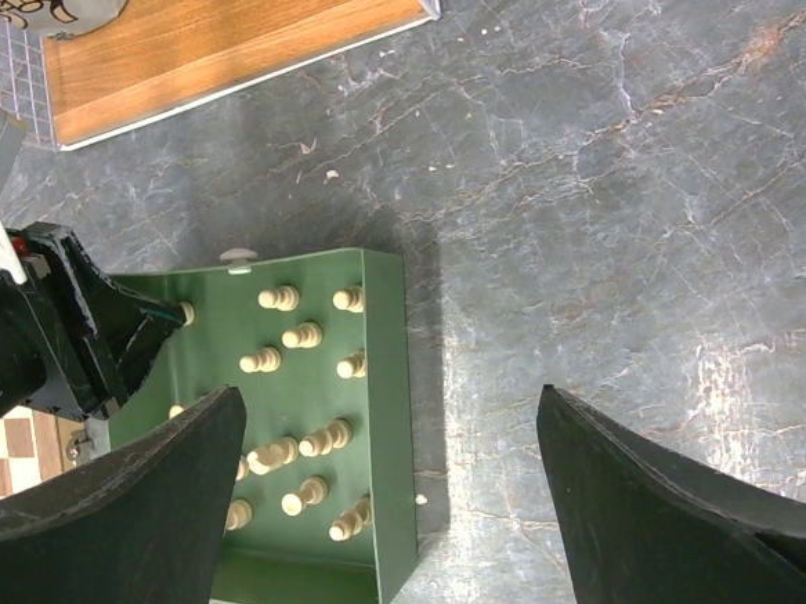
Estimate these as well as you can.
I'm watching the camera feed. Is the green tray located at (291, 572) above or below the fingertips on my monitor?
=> below
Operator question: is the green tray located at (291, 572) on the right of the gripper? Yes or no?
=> no
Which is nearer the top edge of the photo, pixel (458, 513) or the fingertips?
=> the fingertips
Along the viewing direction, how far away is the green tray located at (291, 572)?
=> 371 mm
